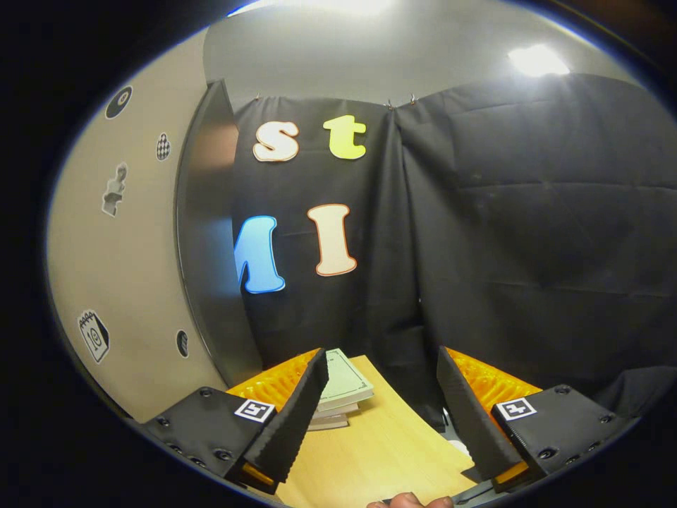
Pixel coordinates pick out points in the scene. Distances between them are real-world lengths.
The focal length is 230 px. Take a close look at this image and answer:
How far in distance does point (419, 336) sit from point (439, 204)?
619mm

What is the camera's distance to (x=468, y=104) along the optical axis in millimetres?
612

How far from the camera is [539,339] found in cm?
43.5

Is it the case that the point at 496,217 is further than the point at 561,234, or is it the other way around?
the point at 496,217

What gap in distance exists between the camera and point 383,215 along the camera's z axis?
910 millimetres

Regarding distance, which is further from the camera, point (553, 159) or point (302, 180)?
point (302, 180)

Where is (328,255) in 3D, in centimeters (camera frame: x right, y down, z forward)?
(-3.8, 0.5, 89.6)

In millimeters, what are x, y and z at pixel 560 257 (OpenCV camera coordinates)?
(616, 7, 403)

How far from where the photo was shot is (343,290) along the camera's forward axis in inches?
36.22

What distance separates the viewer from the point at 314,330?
874 millimetres

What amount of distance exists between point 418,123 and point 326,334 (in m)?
1.13

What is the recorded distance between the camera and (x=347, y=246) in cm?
92.7

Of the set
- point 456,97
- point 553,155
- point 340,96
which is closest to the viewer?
point 553,155

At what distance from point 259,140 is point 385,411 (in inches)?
45.62

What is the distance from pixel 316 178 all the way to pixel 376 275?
20.64 inches

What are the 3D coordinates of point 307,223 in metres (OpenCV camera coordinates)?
(-0.123, -0.136, 0.879)

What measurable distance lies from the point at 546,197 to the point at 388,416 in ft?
2.80

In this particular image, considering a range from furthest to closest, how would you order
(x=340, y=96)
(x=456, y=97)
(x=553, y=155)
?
(x=340, y=96) > (x=456, y=97) > (x=553, y=155)

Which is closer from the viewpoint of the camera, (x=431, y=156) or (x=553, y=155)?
(x=553, y=155)

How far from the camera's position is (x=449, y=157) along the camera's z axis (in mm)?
718

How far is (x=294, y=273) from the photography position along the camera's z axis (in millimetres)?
856

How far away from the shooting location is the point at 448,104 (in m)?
0.69

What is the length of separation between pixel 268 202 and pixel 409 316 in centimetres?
76.9
